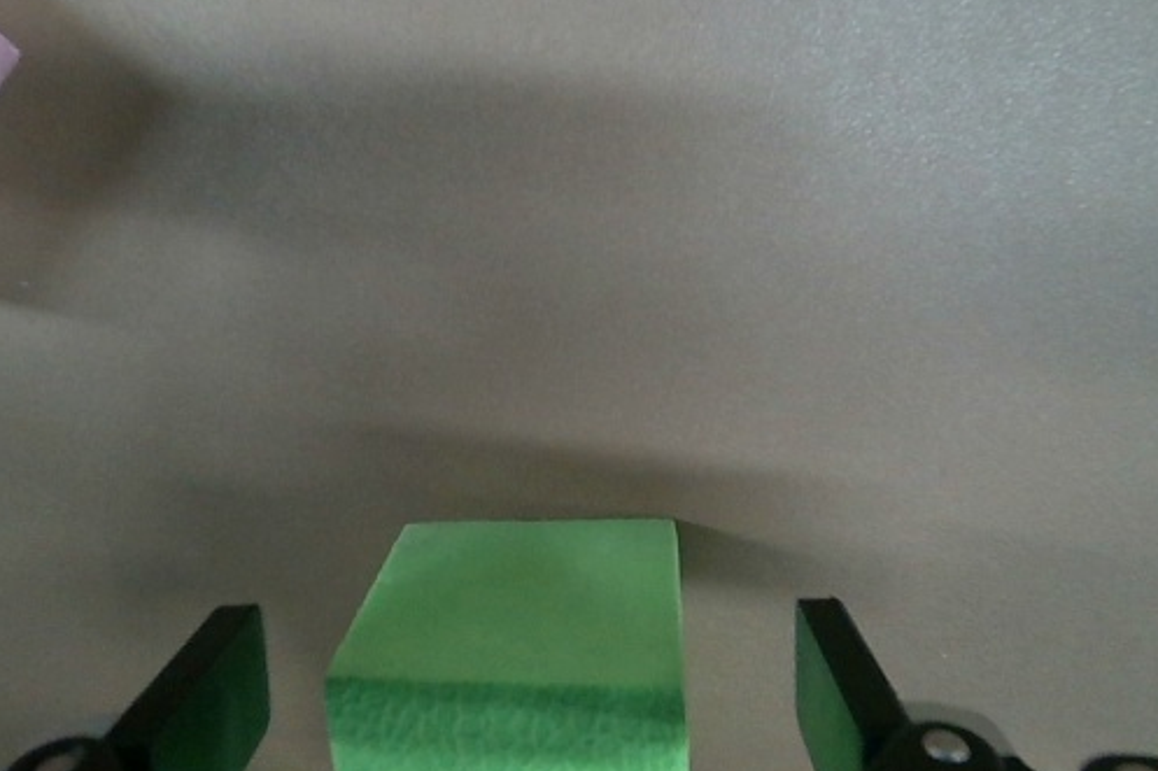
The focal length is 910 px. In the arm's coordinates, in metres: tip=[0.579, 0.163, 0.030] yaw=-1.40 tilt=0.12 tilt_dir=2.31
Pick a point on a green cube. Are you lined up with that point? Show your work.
Green cube: pixel (513, 678)
Where the gripper would land: (533, 613)
Offset right in the picture ≈ 0.001 m
Offset up in the picture ≈ 0.006 m (measured in the arm's xy plane; from this camera angle, the point appears below the landing spot)
Picture right, in the arm's axes = (cos(yaw), sin(yaw)) = (cos(-1.40), sin(-1.40)) = (0.170, -0.985)
Picture up, in the arm's axes = (-sin(yaw), cos(yaw)) = (0.985, 0.170)
Move = offset right × picture right + offset up × picture up = 0.001 × (0.170, -0.985) + 0.006 × (0.985, 0.170) = (0.006, 0.000) m
Target = tip + move = (0.579, 0.163) + (0.006, 0.000) = (0.585, 0.163) m
Distance to move = √(0.006² + 0.000²) = 0.006 m
Lined up (within 0.02 m)? 0.006 < 0.02, so yes
